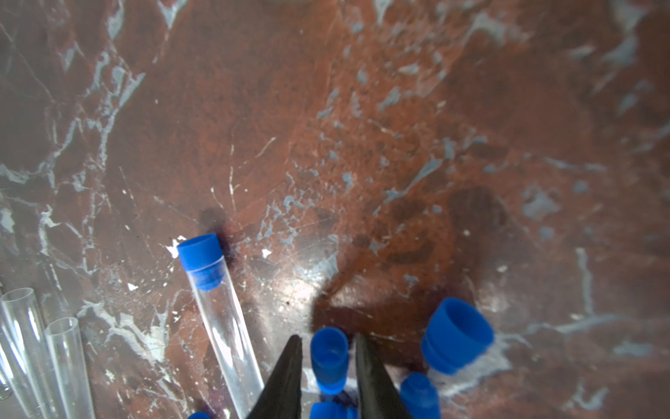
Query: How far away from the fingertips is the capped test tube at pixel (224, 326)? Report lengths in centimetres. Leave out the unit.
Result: 5.2
